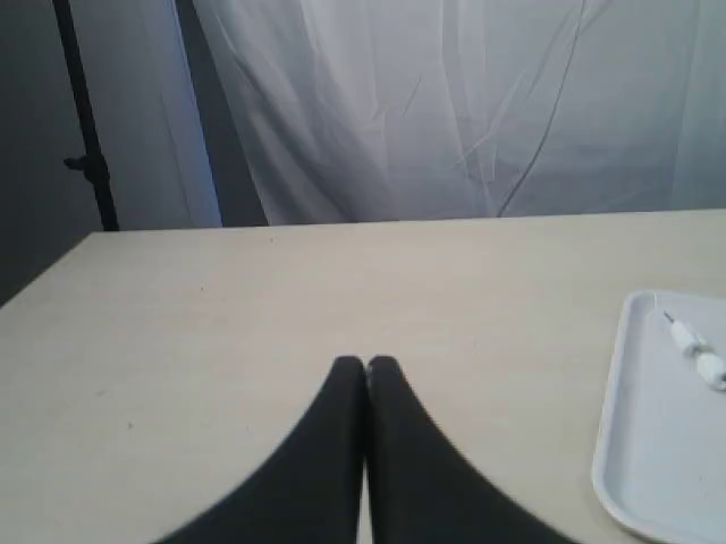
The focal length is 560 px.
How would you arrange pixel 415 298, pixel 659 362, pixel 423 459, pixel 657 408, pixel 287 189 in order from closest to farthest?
pixel 423 459
pixel 657 408
pixel 659 362
pixel 415 298
pixel 287 189

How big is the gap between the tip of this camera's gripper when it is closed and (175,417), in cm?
33.8

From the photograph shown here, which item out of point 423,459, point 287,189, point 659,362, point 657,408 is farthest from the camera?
point 287,189

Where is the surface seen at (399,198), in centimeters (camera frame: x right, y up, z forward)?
(5.9, 7.3, 85.1)

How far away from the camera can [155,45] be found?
0.888 meters

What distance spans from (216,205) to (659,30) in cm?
75.5

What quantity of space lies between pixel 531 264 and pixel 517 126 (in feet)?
0.873

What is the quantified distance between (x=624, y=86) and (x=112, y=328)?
67.3 centimetres

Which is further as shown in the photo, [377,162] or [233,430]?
[377,162]

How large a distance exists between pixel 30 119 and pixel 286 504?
0.996 m

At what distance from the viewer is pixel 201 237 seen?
698 mm

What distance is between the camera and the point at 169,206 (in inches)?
41.46

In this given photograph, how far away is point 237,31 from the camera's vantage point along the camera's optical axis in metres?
0.791

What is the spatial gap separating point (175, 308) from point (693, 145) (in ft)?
2.269

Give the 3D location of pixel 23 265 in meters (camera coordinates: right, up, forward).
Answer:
(-0.603, -0.034, 1.007)

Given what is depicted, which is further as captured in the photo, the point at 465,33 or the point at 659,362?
the point at 465,33

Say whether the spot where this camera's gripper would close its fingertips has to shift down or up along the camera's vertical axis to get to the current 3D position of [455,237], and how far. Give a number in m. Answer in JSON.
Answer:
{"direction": "up", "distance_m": 0.043}

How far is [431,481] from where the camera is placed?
72 mm

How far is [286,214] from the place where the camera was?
98.0 centimetres

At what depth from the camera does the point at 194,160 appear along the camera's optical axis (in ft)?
3.312

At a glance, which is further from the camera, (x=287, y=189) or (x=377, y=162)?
(x=287, y=189)

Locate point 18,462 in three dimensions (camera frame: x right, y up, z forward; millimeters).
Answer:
(-234, -148, 384)

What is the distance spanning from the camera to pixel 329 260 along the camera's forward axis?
61.9 cm

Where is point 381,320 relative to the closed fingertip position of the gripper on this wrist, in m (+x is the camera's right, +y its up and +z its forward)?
(0.017, -0.035, 0.386)

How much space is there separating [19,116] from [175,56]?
0.260 m

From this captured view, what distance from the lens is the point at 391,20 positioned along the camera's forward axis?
72.9cm

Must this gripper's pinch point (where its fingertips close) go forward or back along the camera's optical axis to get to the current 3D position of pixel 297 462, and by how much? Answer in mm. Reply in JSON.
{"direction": "back", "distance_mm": 44}
